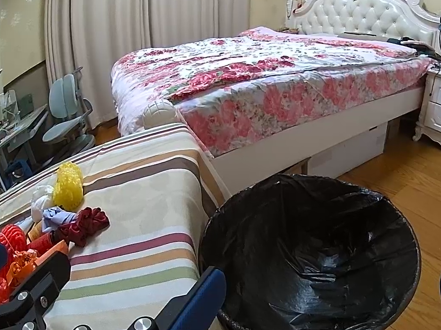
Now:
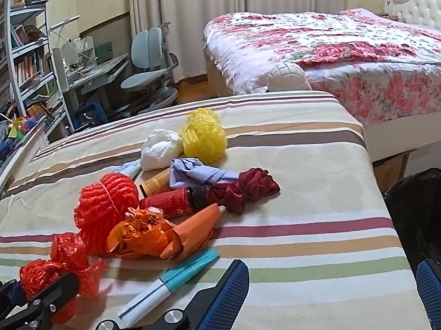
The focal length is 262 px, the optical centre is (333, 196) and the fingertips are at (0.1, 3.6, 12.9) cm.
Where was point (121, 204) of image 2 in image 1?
[13, 249]
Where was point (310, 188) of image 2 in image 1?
[131, 216]
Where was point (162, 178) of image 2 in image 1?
[39, 226]
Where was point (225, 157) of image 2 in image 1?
[83, 202]
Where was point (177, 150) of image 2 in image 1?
[52, 201]
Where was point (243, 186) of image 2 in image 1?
[80, 224]
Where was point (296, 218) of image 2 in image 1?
[115, 243]
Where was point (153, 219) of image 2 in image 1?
[27, 257]
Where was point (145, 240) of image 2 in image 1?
[24, 273]
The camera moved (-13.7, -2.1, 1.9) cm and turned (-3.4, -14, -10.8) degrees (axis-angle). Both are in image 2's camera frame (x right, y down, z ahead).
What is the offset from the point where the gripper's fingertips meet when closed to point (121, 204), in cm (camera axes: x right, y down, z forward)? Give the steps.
Match in image 1: (13, 249)
Lens distortion: too large to triangulate
Estimated depth ≈ 16.7 cm
Right of the camera ≈ -17.9 cm
Down from the camera ≈ 0.7 cm
Offset = (right, down, depth) − fingertips = (-17.9, 0.7, 16.7) − (0.1, 3.6, 12.9) = (-18.0, -2.9, 3.8) cm
Would the fingertips close on that exact spot? no
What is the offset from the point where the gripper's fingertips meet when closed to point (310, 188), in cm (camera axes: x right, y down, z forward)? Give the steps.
Match in image 1: (131, 216)
Lens distortion: too large to triangulate
Estimated depth ≈ 24.7 cm
Right of the camera = (x − centre x) × depth / focal length = (310 − 333) × 24.7 / 262 = -2.2 cm
Down from the camera = (y − centre y) × depth / focal length = (188 − 196) × 24.7 / 262 = -0.8 cm
Offset = (right, down, depth) − fingertips = (-2.2, -0.8, 24.7) − (0.1, 3.6, 12.9) = (-2.3, -4.4, 11.8) cm
Would the fingertips close on that exact spot? no
